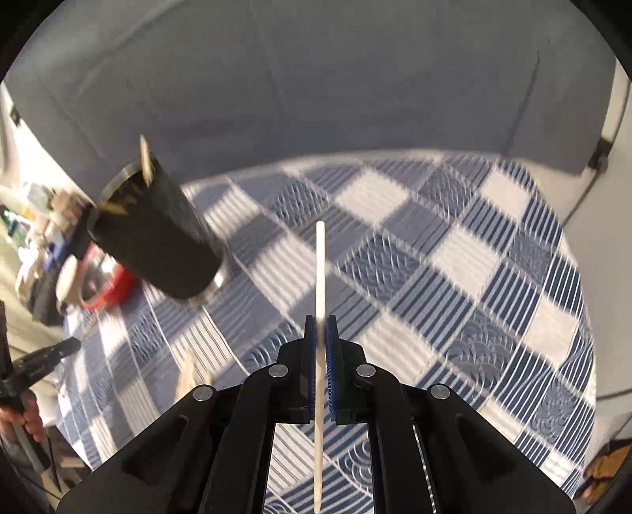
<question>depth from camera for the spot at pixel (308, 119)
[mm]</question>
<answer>296</answer>
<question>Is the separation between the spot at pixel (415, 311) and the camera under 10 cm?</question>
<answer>no</answer>
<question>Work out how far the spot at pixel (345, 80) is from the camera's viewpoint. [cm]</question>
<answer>23.9</answer>
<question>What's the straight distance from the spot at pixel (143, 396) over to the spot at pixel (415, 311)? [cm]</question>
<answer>36.6</answer>
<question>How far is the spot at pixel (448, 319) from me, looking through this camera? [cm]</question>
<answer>22.0</answer>
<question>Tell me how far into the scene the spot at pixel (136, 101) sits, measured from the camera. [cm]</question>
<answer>23.4</answer>
